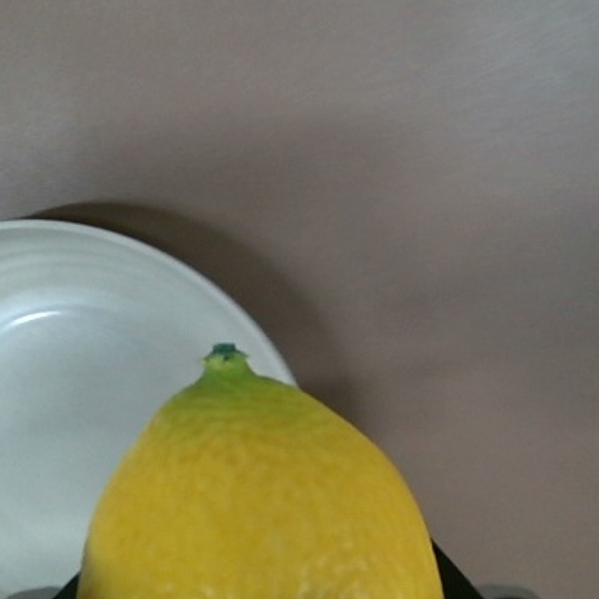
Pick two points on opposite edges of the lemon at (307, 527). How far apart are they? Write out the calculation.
Actual span ≈ 6.1 cm
Edge pixels: (91, 527), (426, 527)
Span in the image = 426 - 91 = 335 px
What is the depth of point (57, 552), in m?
0.273
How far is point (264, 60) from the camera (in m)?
0.227
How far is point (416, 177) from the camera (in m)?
0.236
